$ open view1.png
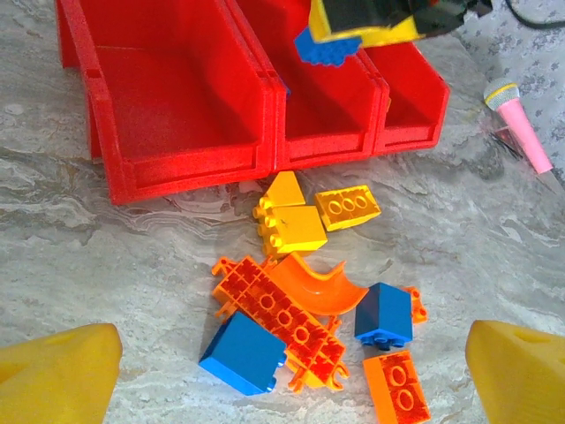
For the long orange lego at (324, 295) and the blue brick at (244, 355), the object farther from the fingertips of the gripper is the long orange lego.
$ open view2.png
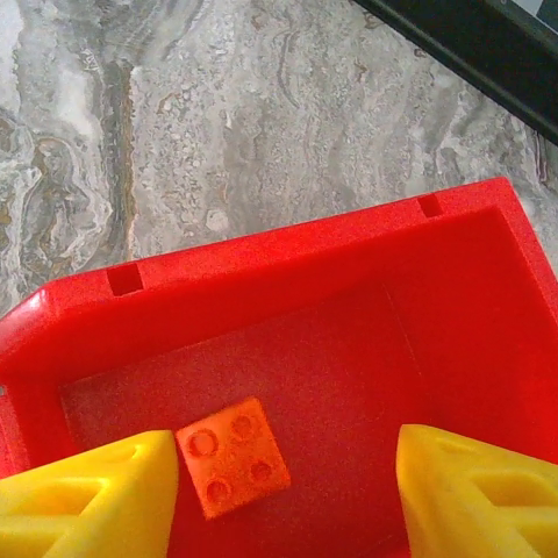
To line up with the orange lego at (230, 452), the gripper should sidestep left.
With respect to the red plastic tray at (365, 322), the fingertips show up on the left side of the frame.
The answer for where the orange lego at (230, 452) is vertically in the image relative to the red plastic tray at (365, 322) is down.
